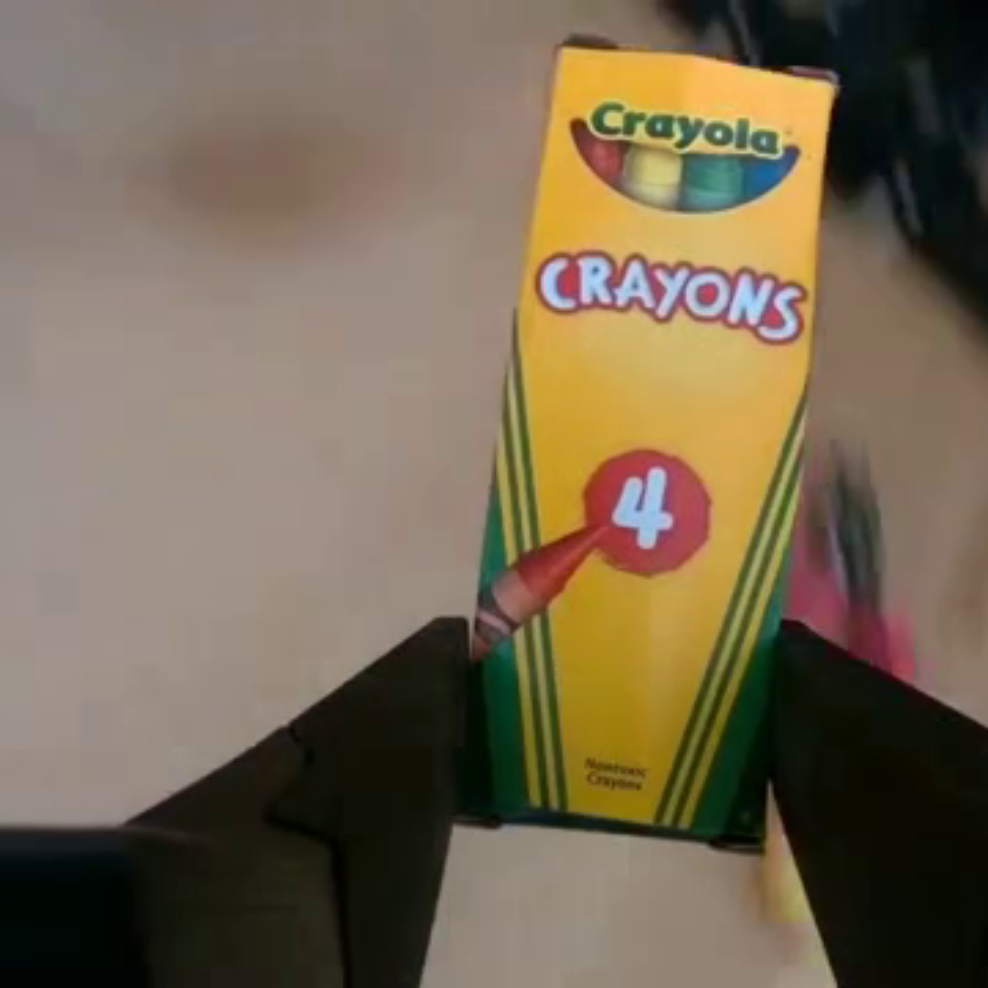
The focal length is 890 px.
Input: Measure the width of the crayon box from the image. A rough figure will do.
Output: about 35 millimeters
Input: What's the distance from my viewpoint to the crayon box? A rough figure will do.
Output: about 105 millimeters
Input: how big is the crayon box lengthwise
A rough figure will do.
Output: about 96 millimeters
